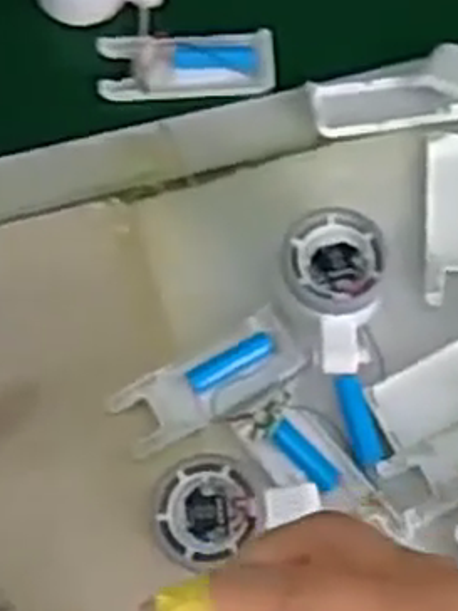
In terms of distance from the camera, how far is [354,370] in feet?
2.002

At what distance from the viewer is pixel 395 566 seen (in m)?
0.346

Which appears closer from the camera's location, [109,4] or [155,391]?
[155,391]

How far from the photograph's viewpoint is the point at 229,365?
24.47 inches

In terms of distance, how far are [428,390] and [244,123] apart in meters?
0.192

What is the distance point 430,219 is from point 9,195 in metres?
0.243

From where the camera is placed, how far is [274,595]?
0.323 meters

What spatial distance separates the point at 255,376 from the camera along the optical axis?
61.6 centimetres

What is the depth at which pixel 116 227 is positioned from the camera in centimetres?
65.7

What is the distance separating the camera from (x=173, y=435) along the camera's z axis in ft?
2.023

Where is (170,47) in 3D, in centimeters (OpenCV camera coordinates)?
(-3.5, -15.4, 68.7)

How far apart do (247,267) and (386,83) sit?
142 millimetres

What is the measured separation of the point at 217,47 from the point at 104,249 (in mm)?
142

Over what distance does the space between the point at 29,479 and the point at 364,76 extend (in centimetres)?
30.6

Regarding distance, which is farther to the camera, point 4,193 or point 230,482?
point 4,193

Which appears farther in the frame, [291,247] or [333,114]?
[333,114]

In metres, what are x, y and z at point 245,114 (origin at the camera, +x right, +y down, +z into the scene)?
(0.010, -0.113, 0.682)

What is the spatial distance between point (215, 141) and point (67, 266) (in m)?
0.115

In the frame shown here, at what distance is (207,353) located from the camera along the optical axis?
633 millimetres

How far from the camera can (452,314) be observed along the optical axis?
64.0 cm

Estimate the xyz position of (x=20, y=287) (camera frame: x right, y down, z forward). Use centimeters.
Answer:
(-11.8, -1.0, 65.1)
